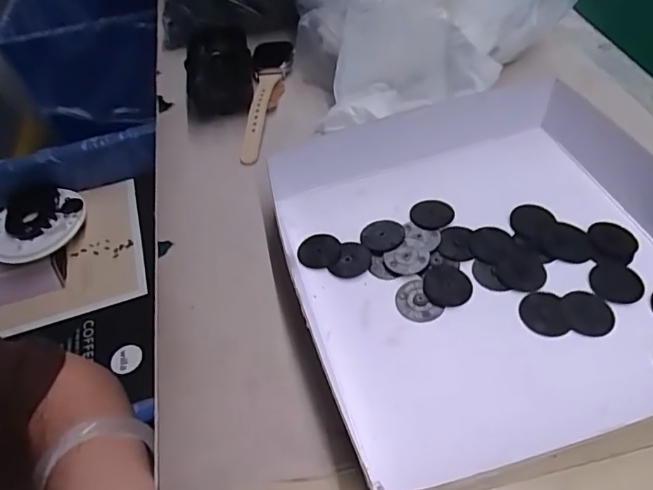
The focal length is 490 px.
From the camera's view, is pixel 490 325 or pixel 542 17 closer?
pixel 490 325

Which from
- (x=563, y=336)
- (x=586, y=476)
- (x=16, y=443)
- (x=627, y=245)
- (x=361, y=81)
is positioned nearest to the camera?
(x=586, y=476)

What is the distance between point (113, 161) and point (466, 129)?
55.8cm

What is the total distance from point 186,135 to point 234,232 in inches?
5.10

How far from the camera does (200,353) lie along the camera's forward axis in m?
0.277

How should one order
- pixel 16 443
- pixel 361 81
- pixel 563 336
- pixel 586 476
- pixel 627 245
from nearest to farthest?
pixel 586 476
pixel 563 336
pixel 627 245
pixel 16 443
pixel 361 81

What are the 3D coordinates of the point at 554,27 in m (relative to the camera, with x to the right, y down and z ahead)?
(0.191, -0.182, 0.410)

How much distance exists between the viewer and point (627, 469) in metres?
0.213

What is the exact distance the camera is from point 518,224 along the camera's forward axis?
0.977 feet

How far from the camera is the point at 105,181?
0.731 m

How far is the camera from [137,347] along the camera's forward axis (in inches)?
21.78

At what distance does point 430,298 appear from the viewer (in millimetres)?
273

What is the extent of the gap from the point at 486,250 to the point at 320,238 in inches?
3.94

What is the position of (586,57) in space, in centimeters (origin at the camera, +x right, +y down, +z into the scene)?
(22.1, -15.9, 41.5)

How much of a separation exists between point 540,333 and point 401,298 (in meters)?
0.074

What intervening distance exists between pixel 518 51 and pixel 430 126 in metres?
0.133

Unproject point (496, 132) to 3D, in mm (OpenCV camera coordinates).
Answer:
(121, -80, 348)

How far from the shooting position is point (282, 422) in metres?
0.247

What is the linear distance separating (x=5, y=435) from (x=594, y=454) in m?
0.343

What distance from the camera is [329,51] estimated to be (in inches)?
15.85

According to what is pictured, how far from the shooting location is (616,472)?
21.3 centimetres

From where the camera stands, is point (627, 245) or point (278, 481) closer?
point (278, 481)
